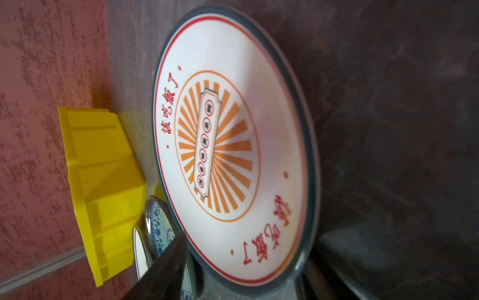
### What's the biggest dimension of the yellow plastic bin near (x=105, y=176)? (in inches)
16.1 inches

### What is the depth value of the yellow plastic bin near (x=105, y=176)? (in inches)
11.0 inches

### Report the depth value at the top plate near (x=235, y=144). (in inches)
4.3 inches

